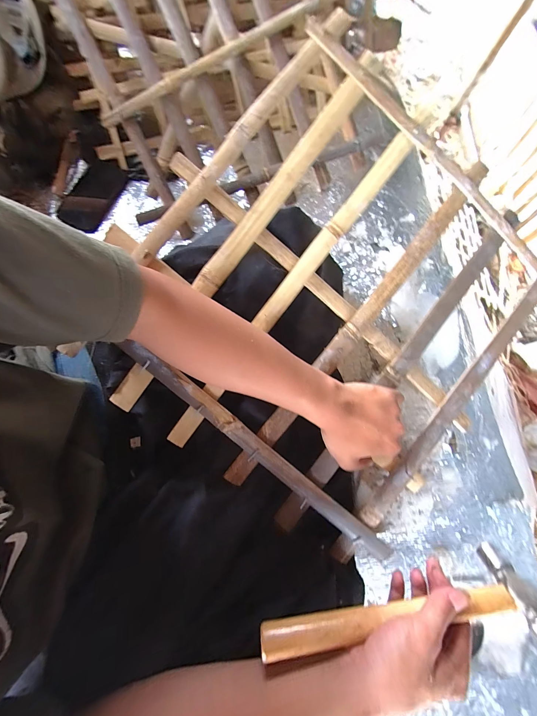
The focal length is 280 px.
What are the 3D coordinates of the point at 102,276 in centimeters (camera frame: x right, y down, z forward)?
(-13.2, -6.6, 22.3)

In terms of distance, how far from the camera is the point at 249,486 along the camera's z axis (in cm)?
36.5

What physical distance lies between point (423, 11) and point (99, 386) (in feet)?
7.860

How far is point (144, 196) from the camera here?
58.9cm

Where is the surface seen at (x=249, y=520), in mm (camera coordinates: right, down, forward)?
(-23, 199, 351)

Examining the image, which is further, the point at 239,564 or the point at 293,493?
the point at 293,493

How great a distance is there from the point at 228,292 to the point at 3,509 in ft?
0.910

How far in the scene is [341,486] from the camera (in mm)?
409

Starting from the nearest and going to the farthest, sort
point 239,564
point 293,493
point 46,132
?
point 239,564 → point 293,493 → point 46,132

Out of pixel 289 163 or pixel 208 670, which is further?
pixel 289 163

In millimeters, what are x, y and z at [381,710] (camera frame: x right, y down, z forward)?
(86, 268, 222)

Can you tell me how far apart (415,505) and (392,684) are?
8.24 inches

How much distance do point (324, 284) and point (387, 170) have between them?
159 mm

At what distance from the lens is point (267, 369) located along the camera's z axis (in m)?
0.304

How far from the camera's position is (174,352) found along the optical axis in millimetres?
291

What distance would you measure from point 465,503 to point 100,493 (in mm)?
552

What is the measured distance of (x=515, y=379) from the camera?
0.982m

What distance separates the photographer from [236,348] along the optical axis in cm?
29.4

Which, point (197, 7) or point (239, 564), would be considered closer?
point (239, 564)

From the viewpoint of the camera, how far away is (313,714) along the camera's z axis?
0.229 metres

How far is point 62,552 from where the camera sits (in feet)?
0.915

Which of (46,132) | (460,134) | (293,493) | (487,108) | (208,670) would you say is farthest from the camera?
(460,134)

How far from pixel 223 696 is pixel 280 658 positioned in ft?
0.194
